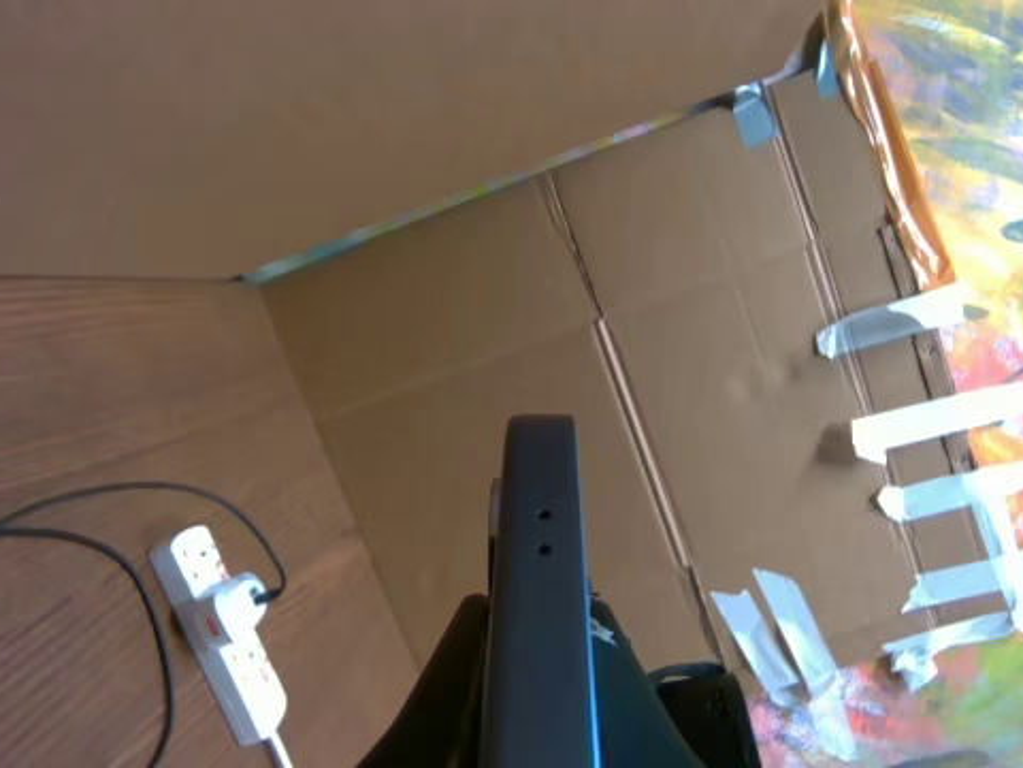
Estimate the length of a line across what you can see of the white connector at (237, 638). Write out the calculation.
Physical size: about 20.6 cm
Edge pixels: (185, 530), (278, 722)
Size in the image = sqrt((278 - 185)^2 + (722 - 530)^2) = 213 px
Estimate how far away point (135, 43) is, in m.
0.325
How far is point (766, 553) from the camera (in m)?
0.984
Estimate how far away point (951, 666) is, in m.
1.000
